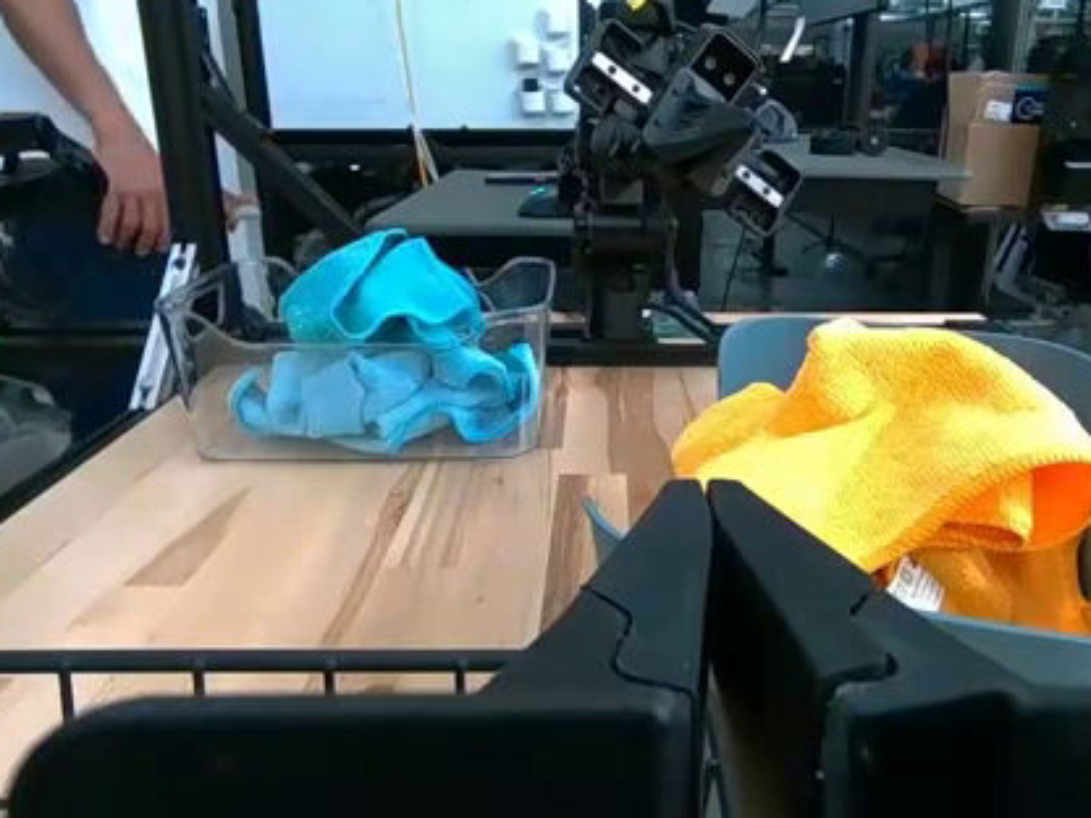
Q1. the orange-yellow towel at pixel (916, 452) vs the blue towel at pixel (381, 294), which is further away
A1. the blue towel

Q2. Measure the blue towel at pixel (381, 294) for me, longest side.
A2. 12.2 cm

